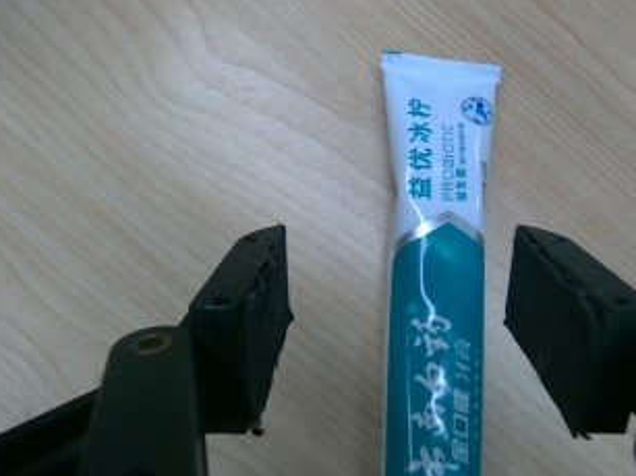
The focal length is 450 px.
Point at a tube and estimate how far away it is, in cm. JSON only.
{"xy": [436, 292], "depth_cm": 14.3}
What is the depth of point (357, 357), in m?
0.164
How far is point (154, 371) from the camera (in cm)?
6.1
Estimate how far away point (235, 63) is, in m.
0.176
